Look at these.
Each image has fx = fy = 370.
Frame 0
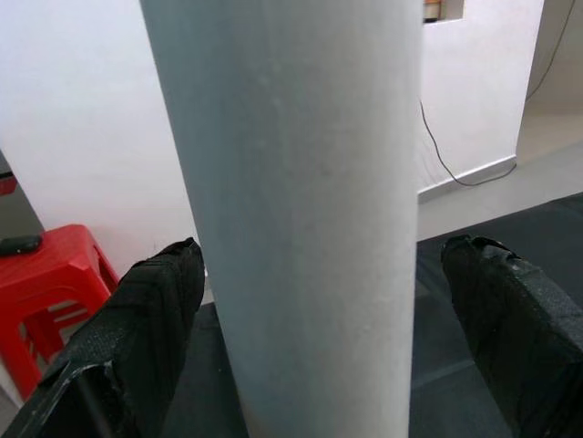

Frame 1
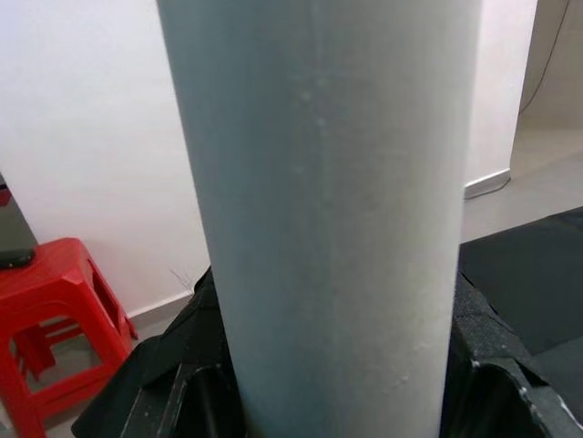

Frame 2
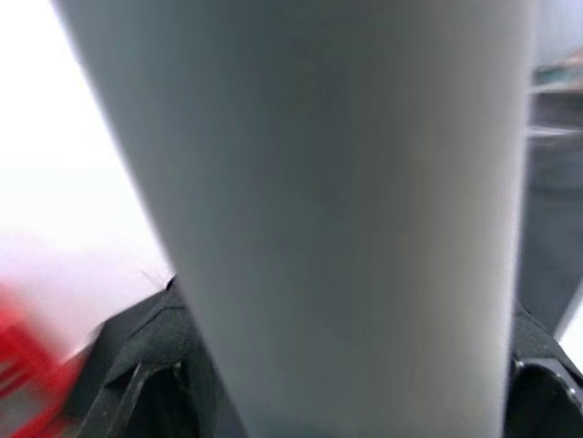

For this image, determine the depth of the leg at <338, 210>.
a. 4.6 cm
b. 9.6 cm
a
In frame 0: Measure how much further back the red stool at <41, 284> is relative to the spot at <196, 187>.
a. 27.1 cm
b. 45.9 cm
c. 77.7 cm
c
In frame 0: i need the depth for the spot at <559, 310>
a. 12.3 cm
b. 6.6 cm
b
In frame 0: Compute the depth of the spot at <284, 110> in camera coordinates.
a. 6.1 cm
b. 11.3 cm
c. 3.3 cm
a
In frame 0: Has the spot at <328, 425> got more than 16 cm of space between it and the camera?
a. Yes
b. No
b
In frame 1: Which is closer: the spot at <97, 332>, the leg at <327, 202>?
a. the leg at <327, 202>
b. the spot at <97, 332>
a
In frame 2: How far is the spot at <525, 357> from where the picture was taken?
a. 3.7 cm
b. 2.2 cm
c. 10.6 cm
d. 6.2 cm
d
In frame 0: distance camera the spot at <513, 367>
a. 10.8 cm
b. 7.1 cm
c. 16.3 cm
b
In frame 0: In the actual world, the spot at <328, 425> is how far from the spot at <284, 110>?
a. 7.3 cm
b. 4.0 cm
a
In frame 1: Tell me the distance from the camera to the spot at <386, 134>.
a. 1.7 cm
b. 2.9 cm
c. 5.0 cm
c
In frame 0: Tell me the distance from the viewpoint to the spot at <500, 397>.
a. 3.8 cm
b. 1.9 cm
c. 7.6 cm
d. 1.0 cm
c
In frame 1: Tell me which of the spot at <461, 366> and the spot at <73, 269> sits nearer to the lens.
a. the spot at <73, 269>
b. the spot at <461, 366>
b
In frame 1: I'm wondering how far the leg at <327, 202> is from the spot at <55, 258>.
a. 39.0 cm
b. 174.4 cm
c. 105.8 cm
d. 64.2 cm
c
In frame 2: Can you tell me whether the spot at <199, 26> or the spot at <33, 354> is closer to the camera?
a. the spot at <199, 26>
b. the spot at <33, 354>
a
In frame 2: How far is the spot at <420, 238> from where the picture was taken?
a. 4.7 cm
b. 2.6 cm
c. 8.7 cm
a
